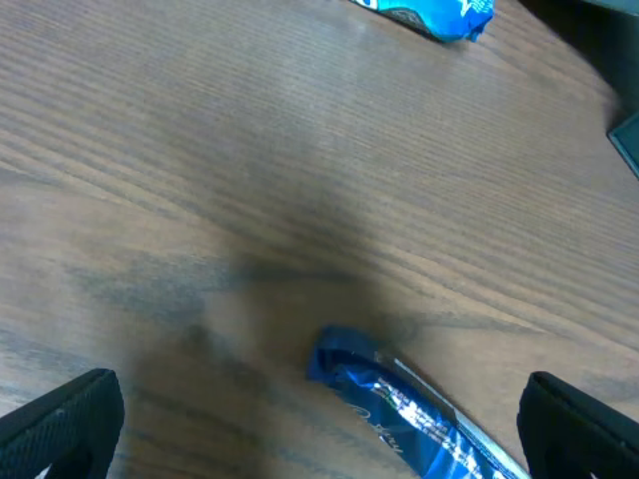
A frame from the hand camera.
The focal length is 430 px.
left/right shift for the blue-edged packet near (422, 426)	43 mm to the right
the blue-edged packet near (422, 426) approach-axis distance ahead of gripper	51 mm
the blue-edged packet near (422, 426) up/down from approach axis (gripper frame)	70 mm down
